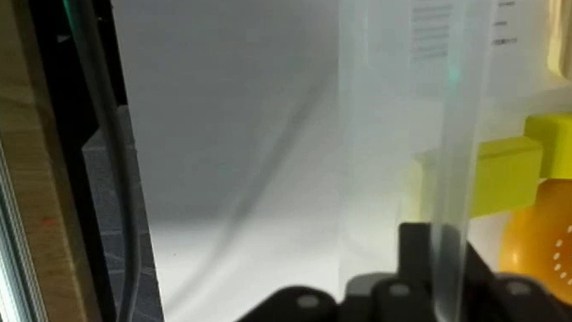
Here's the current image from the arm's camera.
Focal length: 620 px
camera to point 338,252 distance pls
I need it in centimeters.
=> 33.0 centimetres
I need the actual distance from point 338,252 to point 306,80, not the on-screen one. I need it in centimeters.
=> 9.5 centimetres
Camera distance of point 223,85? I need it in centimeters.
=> 29.7 centimetres
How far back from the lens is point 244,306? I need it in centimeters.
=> 34.3 centimetres
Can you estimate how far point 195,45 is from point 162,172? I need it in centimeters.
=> 6.6 centimetres
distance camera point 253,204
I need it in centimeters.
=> 32.0 centimetres
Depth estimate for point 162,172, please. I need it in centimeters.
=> 31.3 centimetres
